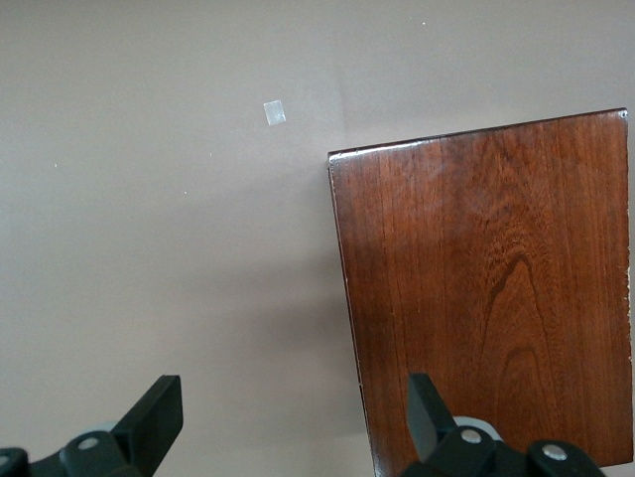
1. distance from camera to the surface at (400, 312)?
35.1 cm
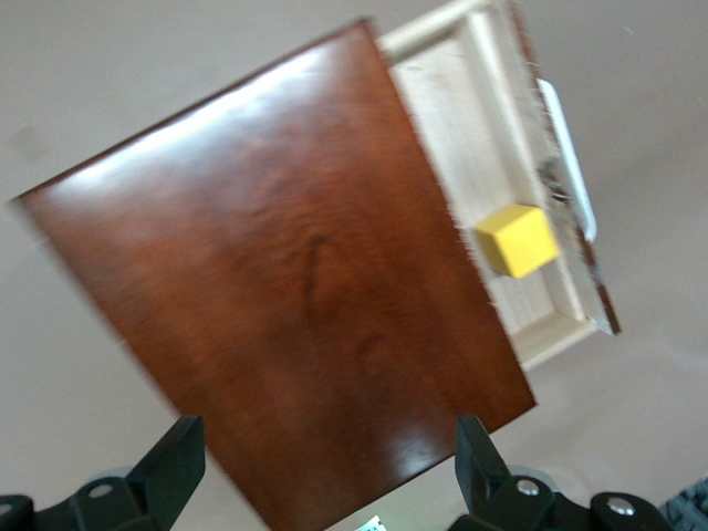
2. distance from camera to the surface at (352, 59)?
28.4 cm
